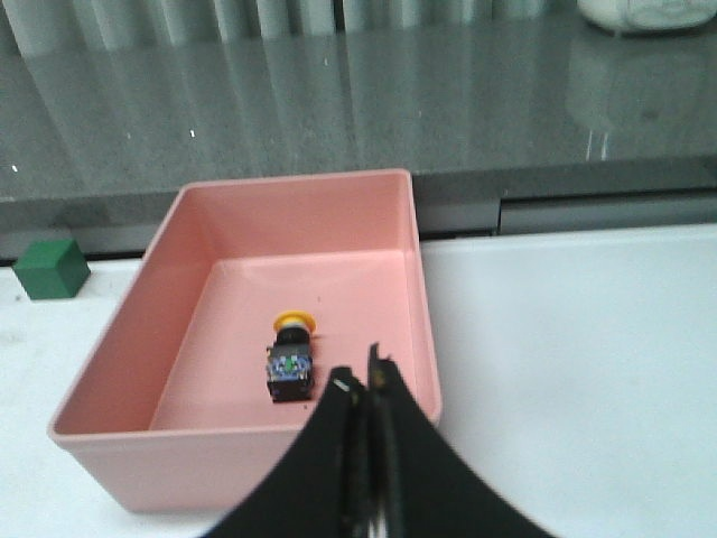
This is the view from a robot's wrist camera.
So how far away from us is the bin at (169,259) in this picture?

51.8 cm

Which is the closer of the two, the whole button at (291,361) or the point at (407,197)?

the whole button at (291,361)

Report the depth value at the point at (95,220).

61.8 cm

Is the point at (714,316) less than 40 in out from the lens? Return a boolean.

true

